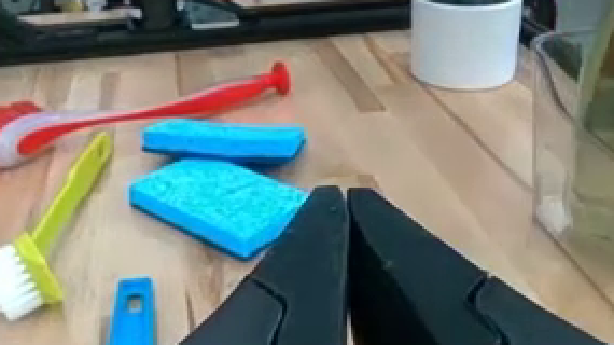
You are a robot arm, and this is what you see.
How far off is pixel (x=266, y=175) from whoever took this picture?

Looks like 19.1 inches.

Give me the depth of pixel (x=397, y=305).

Around 3.1 inches.

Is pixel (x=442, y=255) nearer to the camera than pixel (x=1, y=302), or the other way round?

Pixel (x=442, y=255) is closer to the camera.

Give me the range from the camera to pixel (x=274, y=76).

I'd estimate 23.3 inches.

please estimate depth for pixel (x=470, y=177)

The depth is 18.8 inches.

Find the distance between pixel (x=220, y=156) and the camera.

It's roughly 19.0 inches from the lens.

